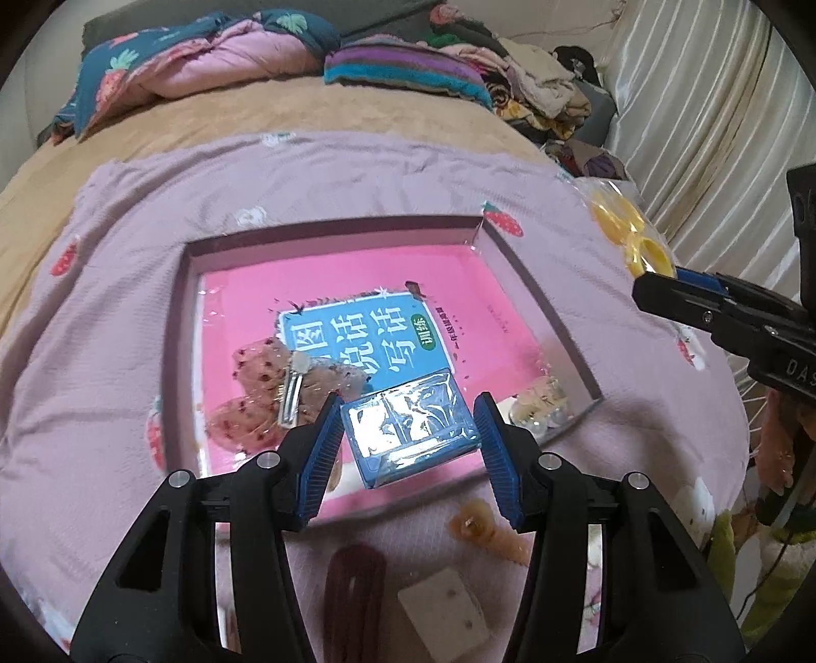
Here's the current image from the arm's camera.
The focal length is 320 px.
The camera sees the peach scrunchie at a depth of 0.16 m.
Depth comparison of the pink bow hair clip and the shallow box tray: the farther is the shallow box tray.
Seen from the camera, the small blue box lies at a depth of 0.10 m.
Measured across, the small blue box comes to 0.04 m.
